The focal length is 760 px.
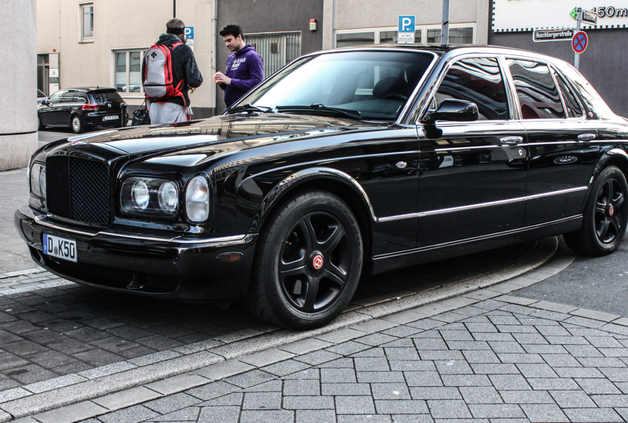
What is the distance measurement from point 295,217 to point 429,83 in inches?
60.0

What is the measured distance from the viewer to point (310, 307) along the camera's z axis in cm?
422

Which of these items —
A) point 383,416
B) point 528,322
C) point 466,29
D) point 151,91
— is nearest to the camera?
point 383,416

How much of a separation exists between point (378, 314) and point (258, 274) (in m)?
0.99

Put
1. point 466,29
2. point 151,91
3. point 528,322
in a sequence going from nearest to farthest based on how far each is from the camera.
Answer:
point 528,322
point 151,91
point 466,29

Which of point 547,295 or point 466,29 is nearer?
point 547,295

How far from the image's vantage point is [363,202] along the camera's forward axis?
4376mm

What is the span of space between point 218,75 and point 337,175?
13.9ft

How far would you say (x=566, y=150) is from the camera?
19.0 feet

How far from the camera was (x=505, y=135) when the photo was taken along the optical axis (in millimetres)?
5248

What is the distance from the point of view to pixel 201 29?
92.3ft

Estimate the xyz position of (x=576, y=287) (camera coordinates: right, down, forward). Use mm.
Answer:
(1886, 544, 5385)

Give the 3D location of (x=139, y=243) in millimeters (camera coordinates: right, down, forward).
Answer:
(-854, 155, 3744)

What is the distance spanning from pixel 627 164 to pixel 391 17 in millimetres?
17735

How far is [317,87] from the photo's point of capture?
207 inches

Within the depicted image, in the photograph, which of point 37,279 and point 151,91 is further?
point 151,91

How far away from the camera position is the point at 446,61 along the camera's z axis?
16.7 feet

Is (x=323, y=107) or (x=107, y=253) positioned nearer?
(x=107, y=253)

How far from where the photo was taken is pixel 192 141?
4.07 m

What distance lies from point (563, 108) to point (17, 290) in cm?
430

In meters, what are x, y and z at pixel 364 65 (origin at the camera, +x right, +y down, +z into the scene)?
(0.35, -1.01, 5.20)

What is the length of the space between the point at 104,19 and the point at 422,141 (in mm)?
28723

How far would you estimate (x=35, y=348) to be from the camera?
153 inches
